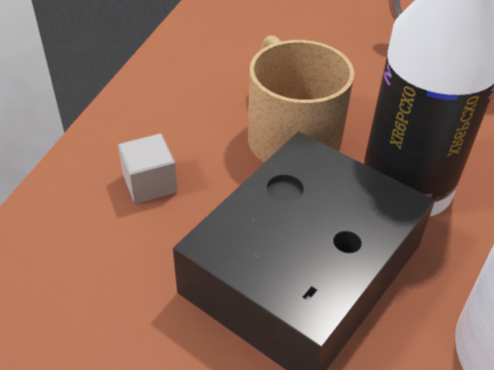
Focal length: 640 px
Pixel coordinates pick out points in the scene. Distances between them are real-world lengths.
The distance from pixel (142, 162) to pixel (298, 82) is 14.7 cm.
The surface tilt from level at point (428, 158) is 90 deg.
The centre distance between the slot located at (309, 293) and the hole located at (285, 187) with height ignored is 7.9 cm.
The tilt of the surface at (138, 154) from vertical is 90 deg.
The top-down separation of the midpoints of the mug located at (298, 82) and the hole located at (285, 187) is 9.8 cm.
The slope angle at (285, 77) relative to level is 90 deg.
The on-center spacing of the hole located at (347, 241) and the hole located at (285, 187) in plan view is 5.4 cm.
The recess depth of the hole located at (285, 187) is 0.5 cm.
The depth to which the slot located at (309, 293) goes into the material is 0.6 cm.
